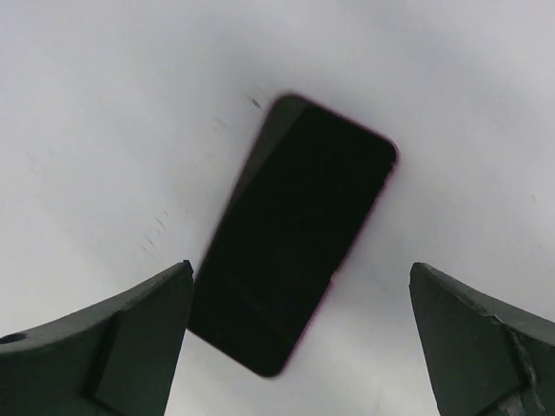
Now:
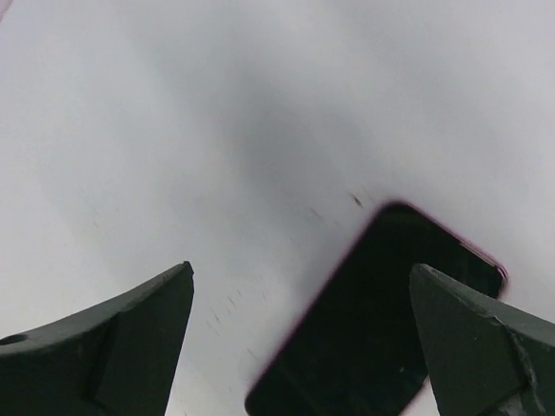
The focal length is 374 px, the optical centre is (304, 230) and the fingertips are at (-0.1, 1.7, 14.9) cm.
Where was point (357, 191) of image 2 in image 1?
[254, 93]
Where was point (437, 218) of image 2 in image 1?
[326, 104]
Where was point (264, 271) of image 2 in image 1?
[183, 188]
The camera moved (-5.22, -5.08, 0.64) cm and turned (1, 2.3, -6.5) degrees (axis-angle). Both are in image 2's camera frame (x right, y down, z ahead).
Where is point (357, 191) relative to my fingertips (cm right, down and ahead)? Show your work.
In image 1: (254, 93)
Lens distortion: small
Corrected for the turn = (254, 93) rotated by (-1, -2.3, 6.5) degrees = (255, 94)
Parallax in x = 255 − 357 = -102 px
Pixels from centre = 255 − 304 = -49 px
Depth = (focal length × move right − pixels from centre × move ahead) ÷ parallax = (374 × (-5.22) − (-49) × 0.64) ÷ (-102) = (-1952.28 − (-31.36)) ÷ (-102) = -1920.92 ÷ (-102) = 18.8 cm
Right of the camera = (x − centre x) × depth ÷ focal length = (357 − 304) × 18.8 ÷ 374 = 2.7 cm
Down from the camera = (y − centre y) × depth ÷ focal length = (191 − 230) × 18.8 ÷ 374 = -2.0 cm
Offset = (right, down, depth) − fingertips = (2.7, -2.0, 18.8) − (-0.1, 1.7, 14.9) = (2.8, -3.7, 3.9) cm
If I closed now, would that point be between the fingertips? no
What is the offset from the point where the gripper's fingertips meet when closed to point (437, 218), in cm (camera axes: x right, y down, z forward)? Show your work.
In image 1: (326, 104)
Lens distortion: small
Corrected for the turn = (326, 104) rotated by (-1, -2.3, 6.5) degrees = (325, 114)
Parallax in x = 325 − 437 = -112 px
Pixels from centre = 325 − 304 = 21 px
Depth = (focal length × move right − pixels from centre × move ahead) ÷ parallax = (374 × (-5.22) − 21 × 0.64) ÷ (-112) = (-1952.28 − 13.44) ÷ (-112) = -1965.72 ÷ (-112) = 17.6 cm
Right of the camera = (x − centre x) × depth ÷ focal length = (437 − 304) × 17.6 ÷ 374 = 6.3 cm
Down from the camera = (y − centre y) × depth ÷ focal length = (218 − 230) × 17.6 ÷ 374 = -0.6 cm
Offset = (right, down, depth) − fingertips = (6.3, -0.6, 17.6) − (-0.1, 1.7, 14.9) = (6.4, -2.3, 2.7) cm
If I closed now, would that point be between the fingertips? no
